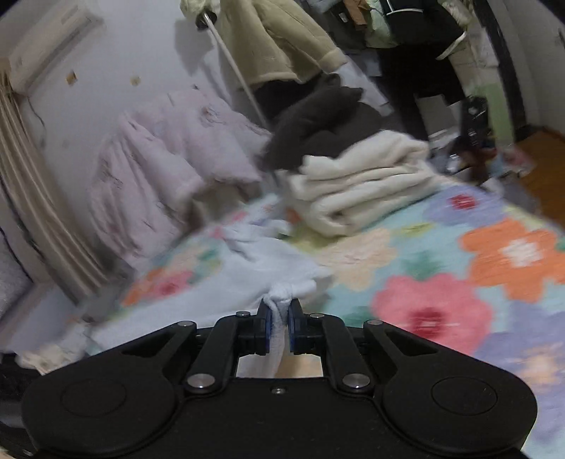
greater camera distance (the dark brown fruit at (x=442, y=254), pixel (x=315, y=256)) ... not in view
Distance (pixel (x=231, y=306), the floral-quilted bed at (x=459, y=268)) (millimeters) ... 350
camera-to-pixel (x=395, y=176) distance (millimeters) ... 425
